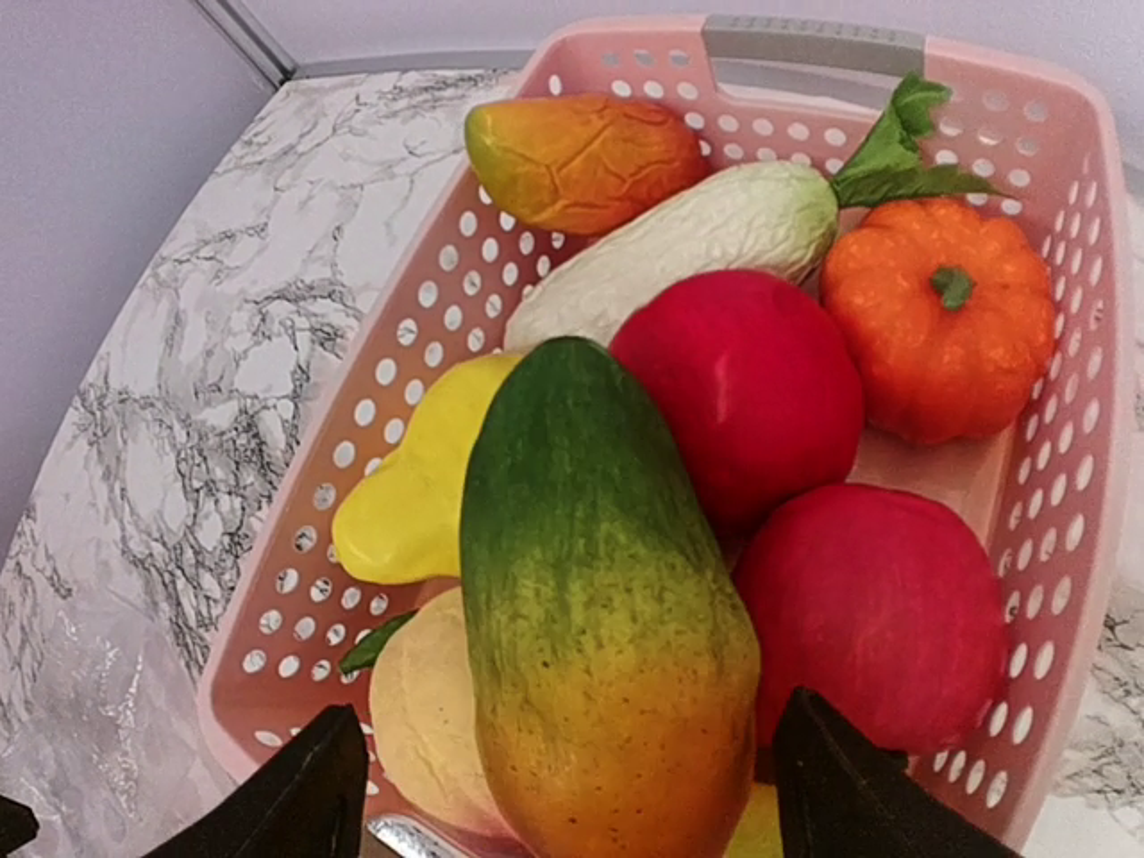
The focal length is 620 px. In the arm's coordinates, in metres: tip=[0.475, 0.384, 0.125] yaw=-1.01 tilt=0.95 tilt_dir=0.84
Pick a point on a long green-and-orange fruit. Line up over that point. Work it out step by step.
Long green-and-orange fruit: pixel (599, 608)
Where the gripper would land: (572, 732)
Gap right in the image ≈ 0.007 m
Gap up in the image ≈ 0.020 m
Image right, in the arm's axes = (cos(yaw), sin(yaw)) = (cos(-1.01), sin(-1.01)) = (0.532, -0.847)
Image up, in the arm's axes = (-sin(yaw), cos(yaw)) = (0.847, 0.532)
Move = gap right * image right + gap up * image up = 0.007 * (0.532, -0.847) + 0.020 * (0.847, 0.532) = (0.021, 0.005) m
Target = tip + move = (0.475, 0.384) + (0.021, 0.005) = (0.496, 0.389) m
Distance to move = sqrt(0.021^2 + 0.005^2) = 0.022 m
Lined up before the move (within 0.02 m)? 0.022 >= 0.02, so no
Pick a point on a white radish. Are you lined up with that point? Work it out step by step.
White radish: pixel (689, 242)
Where the gripper would land: (572, 732)
Gap right in the image ≈ 0.023 m
Gap up in the image ≈ 0.138 m
Image right, in the arm's axes = (cos(yaw), sin(yaw)) = (cos(-1.01), sin(-1.01)) = (0.532, -0.847)
Image up, in the arm's axes = (-sin(yaw), cos(yaw)) = (0.847, 0.532)
Move = gap right * image right + gap up * image up = 0.023 * (0.532, -0.847) + 0.138 * (0.847, 0.532) = (0.129, 0.054) m
Target = tip + move = (0.475, 0.384) + (0.129, 0.054) = (0.604, 0.438) m
Distance to move = sqrt(0.129^2 + 0.054^2) = 0.140 m
Lined up (within 0.02 m)? 0.140 >= 0.02, so no
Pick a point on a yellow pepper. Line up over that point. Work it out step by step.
Yellow pepper: pixel (403, 510)
Where the gripper would land: (572, 732)
Gap right in the image ≈ -0.066 m
Gap up in the image ≈ 0.058 m
Image right, in the arm's axes = (cos(yaw), sin(yaw)) = (cos(-1.01), sin(-1.01)) = (0.532, -0.847)
Image up, in the arm's axes = (-sin(yaw), cos(yaw)) = (0.847, 0.532)
Move = gap right * image right + gap up * image up = -0.066 * (0.532, -0.847) + 0.058 * (0.847, 0.532) = (0.014, 0.087) m
Target = tip + move = (0.475, 0.384) + (0.014, 0.087) = (0.489, 0.471) m
Distance to move = sqrt(0.014^2 + 0.087^2) = 0.088 m
Lined up before the move (within 0.02 m)? 0.088 >= 0.02, so no
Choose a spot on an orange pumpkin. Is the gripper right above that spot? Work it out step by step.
Orange pumpkin: pixel (939, 340)
Where the gripper would land: (572, 732)
Gap right in the image ≈ 0.090 m
Gap up in the image ≈ 0.089 m
Image right, in the arm's axes = (cos(yaw), sin(yaw)) = (cos(-1.01), sin(-1.01)) = (0.532, -0.847)
Image up, in the arm's axes = (-sin(yaw), cos(yaw)) = (0.847, 0.532)
Move = gap right * image right + gap up * image up = 0.090 * (0.532, -0.847) + 0.089 * (0.847, 0.532) = (0.123, -0.029) m
Target = tip + move = (0.475, 0.384) + (0.123, -0.029) = (0.598, 0.355) m
Distance to move = sqrt(0.123^2 + (-0.029)^2) = 0.126 m
Lined up (within 0.02 m)? 0.126 >= 0.02, so no
